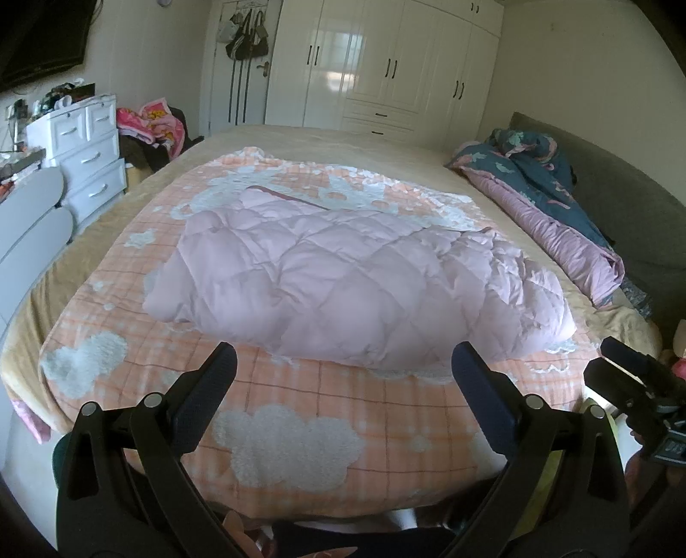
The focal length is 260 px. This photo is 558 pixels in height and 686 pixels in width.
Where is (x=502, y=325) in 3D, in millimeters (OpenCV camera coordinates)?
(196, 64, 279)

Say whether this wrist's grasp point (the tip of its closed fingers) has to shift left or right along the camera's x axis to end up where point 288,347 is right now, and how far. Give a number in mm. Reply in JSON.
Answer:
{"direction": "left", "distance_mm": 51}

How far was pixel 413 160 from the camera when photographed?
1344 millimetres

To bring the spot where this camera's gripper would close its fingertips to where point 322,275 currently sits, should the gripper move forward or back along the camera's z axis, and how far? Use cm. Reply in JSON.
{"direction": "forward", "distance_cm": 13.2}

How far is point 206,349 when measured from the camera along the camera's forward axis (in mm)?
275

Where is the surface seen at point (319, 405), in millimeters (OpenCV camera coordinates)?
(-25, 142, 259)

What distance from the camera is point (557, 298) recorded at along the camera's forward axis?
307 mm

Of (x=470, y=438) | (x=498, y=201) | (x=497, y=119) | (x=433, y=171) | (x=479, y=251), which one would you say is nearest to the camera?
(x=470, y=438)

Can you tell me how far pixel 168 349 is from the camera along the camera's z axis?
25.7 centimetres

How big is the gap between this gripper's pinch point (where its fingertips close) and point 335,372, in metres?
0.183

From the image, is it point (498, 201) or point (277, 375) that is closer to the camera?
point (277, 375)

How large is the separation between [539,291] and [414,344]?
0.777 feet

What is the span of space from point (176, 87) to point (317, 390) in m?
3.121

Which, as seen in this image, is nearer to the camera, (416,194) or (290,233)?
(290,233)

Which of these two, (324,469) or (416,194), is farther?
(416,194)

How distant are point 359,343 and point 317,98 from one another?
9.056 feet

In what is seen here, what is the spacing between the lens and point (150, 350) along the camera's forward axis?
9.74 inches

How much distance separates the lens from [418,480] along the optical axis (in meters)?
0.211

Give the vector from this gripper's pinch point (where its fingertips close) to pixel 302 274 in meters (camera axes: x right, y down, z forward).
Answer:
(-0.039, -0.034, 0.130)

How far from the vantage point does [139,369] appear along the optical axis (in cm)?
22.3

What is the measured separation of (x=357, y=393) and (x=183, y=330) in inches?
8.96

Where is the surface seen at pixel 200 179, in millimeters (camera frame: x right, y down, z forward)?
(-408, -271, 647)

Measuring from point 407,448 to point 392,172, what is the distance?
1.000 metres

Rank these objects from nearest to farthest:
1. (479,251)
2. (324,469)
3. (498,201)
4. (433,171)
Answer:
(324,469) < (479,251) < (498,201) < (433,171)

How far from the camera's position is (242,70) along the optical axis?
230.7 cm

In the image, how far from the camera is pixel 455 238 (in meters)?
0.447

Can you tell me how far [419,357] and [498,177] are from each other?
45.28 inches
